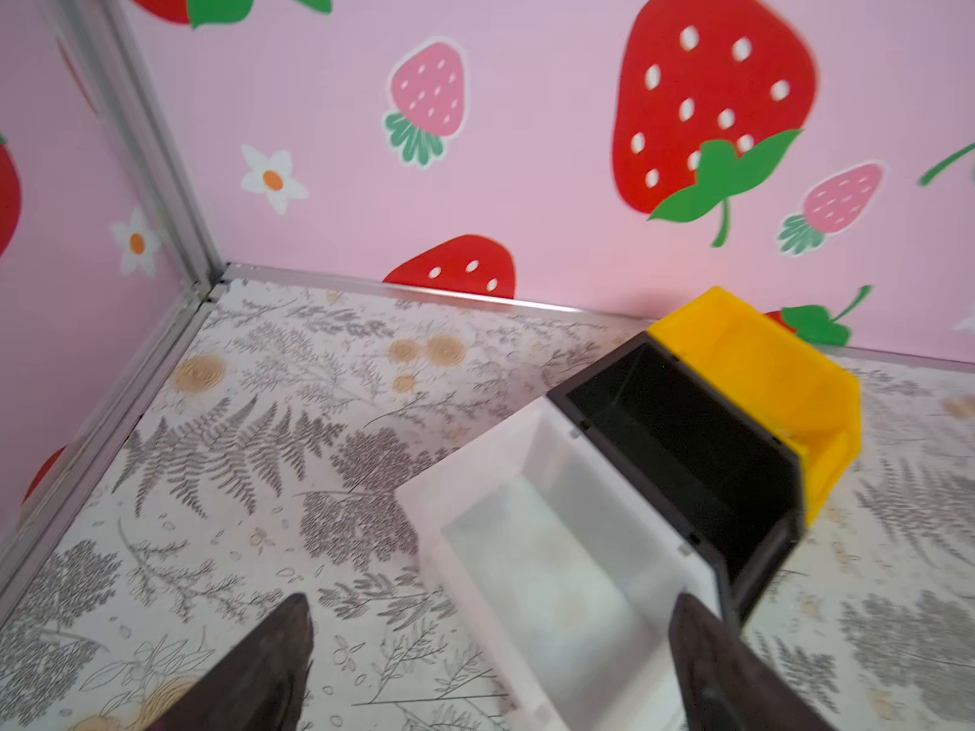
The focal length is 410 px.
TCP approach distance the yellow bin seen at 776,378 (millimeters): 288
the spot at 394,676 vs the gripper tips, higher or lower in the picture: lower
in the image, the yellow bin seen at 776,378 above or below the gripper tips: above
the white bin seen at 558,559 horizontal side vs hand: right
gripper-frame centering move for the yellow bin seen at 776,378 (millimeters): right 275, down 88
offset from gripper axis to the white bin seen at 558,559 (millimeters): right 50, down 157
